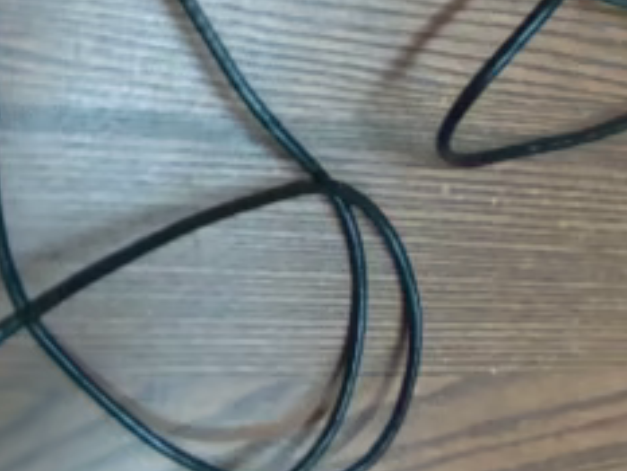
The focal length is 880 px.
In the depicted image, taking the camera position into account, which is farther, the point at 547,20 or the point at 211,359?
the point at 547,20

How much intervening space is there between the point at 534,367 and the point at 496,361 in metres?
0.017

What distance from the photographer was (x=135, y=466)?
11.54 inches

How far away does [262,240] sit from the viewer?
0.299 meters

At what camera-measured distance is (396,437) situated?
32.7 centimetres

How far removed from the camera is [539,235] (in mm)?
337

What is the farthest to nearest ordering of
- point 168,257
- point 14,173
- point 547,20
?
point 547,20 > point 168,257 > point 14,173

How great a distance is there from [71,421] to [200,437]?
0.045m

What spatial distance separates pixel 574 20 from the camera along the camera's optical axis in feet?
1.083

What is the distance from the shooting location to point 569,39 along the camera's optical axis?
33.0 centimetres

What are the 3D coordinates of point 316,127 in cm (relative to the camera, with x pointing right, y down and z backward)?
(0.0, -3.6, -30.1)

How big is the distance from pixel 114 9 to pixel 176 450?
14.3 centimetres

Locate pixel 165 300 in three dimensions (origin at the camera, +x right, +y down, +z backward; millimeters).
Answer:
(-50, 22, -290)

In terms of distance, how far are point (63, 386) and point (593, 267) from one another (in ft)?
0.670

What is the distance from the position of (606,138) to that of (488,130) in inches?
1.98

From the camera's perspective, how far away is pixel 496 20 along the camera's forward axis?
1.048 feet

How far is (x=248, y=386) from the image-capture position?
0.304m

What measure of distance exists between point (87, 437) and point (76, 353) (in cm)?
2.9

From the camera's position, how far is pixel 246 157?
0.963 ft

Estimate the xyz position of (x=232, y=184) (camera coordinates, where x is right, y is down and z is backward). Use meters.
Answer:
(-0.028, -0.017, -0.293)

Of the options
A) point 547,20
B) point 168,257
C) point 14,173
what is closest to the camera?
point 14,173

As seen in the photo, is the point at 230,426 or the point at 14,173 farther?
the point at 230,426

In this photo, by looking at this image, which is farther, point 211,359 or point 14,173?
point 211,359
